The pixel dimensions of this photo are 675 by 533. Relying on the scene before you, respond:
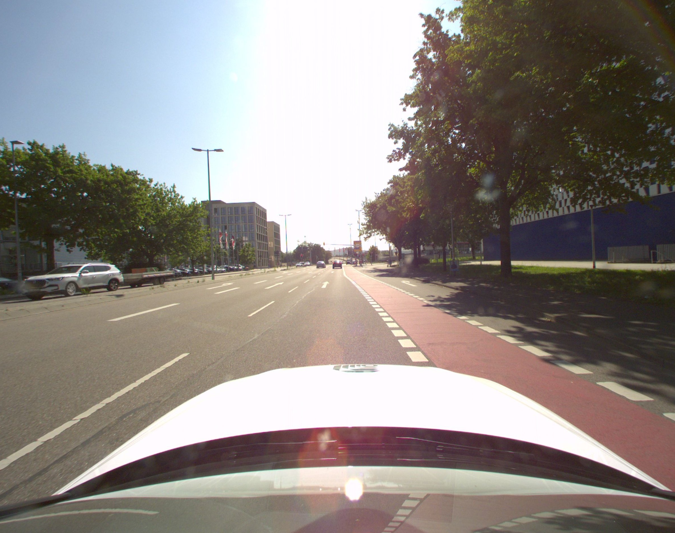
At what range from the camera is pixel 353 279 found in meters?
22.6

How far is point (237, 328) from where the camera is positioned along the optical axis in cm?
642

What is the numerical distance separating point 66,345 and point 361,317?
6.05m

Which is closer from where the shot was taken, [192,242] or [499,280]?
[499,280]

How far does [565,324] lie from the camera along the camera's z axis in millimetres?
6010

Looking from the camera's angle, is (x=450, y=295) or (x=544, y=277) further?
(x=544, y=277)

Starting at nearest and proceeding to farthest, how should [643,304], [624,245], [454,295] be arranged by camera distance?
1. [643,304]
2. [454,295]
3. [624,245]

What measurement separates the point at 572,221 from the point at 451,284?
70.6 ft

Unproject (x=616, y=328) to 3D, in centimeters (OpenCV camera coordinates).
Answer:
(542, 119, 505)

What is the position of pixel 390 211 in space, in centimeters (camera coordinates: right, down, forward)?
(600, -611, 3030)

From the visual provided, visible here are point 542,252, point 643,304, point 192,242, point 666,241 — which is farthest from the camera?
point 192,242

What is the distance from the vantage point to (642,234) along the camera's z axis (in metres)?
20.1

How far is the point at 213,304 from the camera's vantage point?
10.5 m

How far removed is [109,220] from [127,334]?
74.1 feet

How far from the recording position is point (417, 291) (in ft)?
43.2

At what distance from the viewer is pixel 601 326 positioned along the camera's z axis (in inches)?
209

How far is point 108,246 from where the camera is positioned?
1220 inches

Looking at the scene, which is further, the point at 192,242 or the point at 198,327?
the point at 192,242

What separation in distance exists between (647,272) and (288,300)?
16.8m

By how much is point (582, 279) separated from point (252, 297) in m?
16.1

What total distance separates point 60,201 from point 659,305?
34672 millimetres

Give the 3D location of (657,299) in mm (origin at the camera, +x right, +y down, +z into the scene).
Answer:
(9233, 953, 7434)

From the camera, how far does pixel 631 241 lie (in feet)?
68.9
